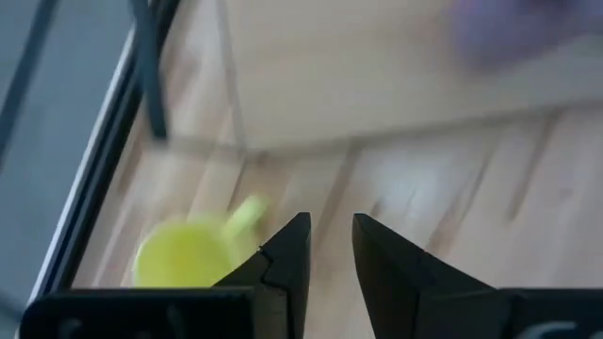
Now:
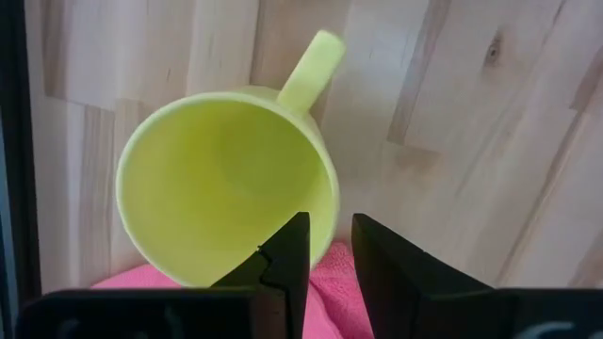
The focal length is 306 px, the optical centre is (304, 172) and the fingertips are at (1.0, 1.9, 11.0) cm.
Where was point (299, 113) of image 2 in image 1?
[232, 239]
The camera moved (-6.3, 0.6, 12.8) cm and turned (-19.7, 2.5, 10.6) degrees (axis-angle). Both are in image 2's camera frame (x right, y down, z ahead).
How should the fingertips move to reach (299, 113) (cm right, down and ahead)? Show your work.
Same point in image 1: (232, 239)
Lens distortion: small
Without the rotation = (232, 239) rotated by (19.7, -2.5, -10.6) degrees = (223, 146)
Disparity in x = 223 - 299 = -76 px
Pixels from centre = 223 - 304 = -81 px
Depth = (focal length * move right - pixels from centre * move ahead) / disparity = (306 * (-6.3) - (-81) * 12.8) / (-76) = (-1927.8 - (-1036.8)) / (-76) = -891 / (-76) = 11.7 cm
Right of the camera = (x - centre x) * depth / focal length = (299 - 304) * 11.7 / 306 = -0.2 cm
Down from the camera = (y - centre y) * depth / focal length = (113 - 172) * 11.7 / 306 = -2.3 cm
Offset = (right, down, depth) - fingertips = (-0.2, -2.3, 11.7) - (1.0, 1.9, 11.0) = (-1.2, -4.2, 0.7) cm
Would closing now pinch that exact spot? no
